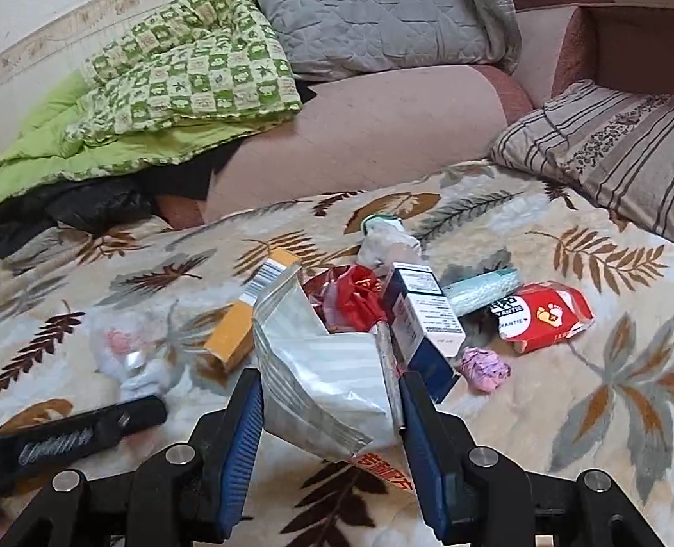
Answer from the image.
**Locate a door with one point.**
I can't answer that: there isn't a door in the photo.

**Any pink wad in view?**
Yes

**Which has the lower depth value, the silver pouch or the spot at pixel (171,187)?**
The silver pouch is nearer.

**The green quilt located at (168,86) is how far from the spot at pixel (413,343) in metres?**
Looks like 0.635 m.

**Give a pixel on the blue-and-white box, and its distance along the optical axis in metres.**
(421,329), 0.250 m

